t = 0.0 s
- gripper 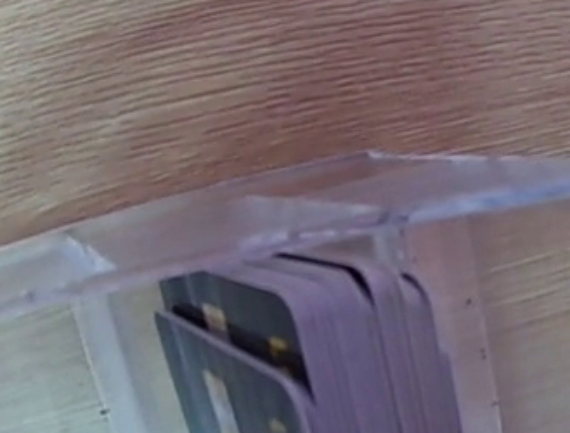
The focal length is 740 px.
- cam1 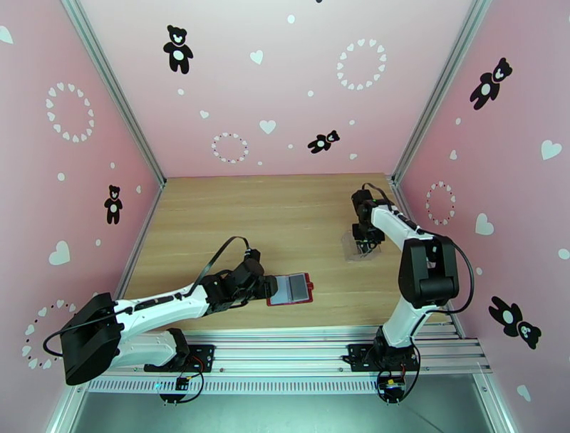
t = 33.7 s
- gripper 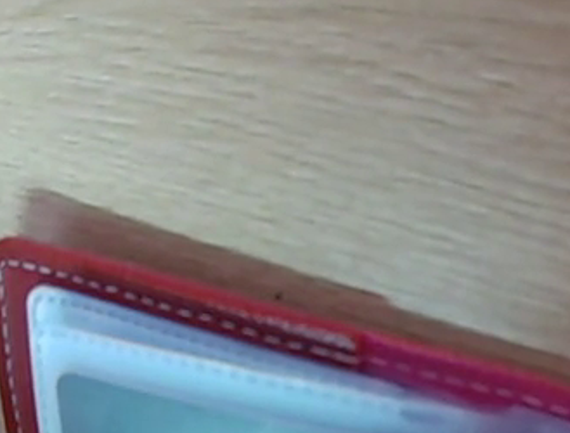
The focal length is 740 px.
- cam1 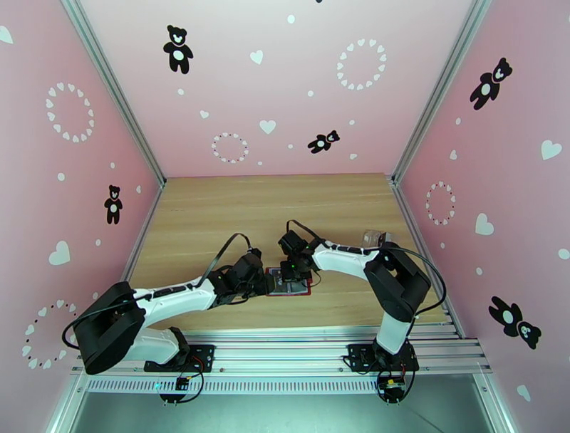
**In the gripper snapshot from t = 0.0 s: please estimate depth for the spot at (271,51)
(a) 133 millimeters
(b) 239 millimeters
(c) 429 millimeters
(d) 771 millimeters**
a

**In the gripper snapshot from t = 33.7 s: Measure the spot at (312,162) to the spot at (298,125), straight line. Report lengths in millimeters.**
4 millimeters

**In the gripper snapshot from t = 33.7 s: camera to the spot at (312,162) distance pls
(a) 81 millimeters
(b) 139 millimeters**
a

